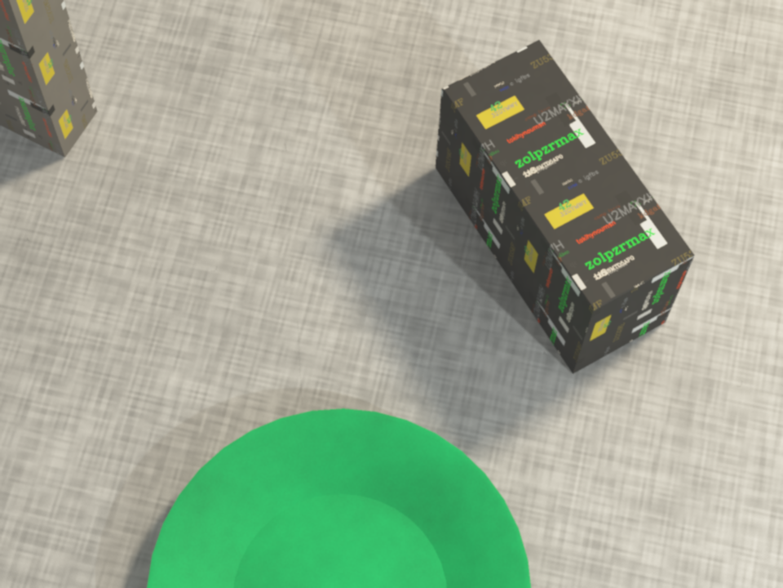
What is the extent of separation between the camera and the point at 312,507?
90.4cm

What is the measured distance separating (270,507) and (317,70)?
286 mm

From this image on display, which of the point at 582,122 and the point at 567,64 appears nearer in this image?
the point at 582,122

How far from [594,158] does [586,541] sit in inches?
8.34

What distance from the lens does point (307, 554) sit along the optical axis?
89.3 cm

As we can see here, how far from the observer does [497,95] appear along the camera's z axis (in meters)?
0.907

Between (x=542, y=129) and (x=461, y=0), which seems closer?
(x=542, y=129)

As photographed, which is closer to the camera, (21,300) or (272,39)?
(21,300)

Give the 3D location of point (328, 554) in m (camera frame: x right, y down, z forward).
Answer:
(-0.035, 0.143, 0.894)

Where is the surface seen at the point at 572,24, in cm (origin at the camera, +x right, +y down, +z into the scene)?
(11.5, -17.2, 103.8)

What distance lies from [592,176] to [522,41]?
0.177 m

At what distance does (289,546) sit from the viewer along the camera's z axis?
89.5 cm

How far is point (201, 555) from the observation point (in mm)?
884

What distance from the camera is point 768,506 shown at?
2.992 feet

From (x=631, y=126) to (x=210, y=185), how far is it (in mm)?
263

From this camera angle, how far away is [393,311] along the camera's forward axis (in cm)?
95.6

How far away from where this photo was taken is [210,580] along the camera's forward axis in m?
0.882
